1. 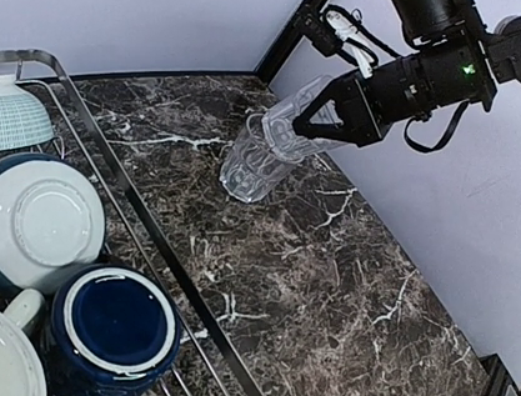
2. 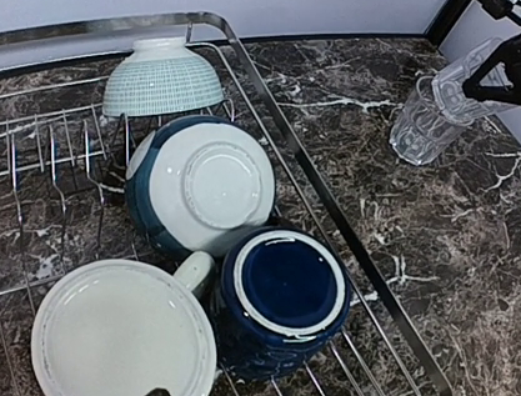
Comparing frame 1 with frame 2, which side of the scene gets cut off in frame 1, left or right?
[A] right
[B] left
[B]
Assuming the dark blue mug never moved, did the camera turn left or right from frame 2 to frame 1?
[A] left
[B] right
[B]
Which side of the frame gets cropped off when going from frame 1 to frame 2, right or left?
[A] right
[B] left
[A]
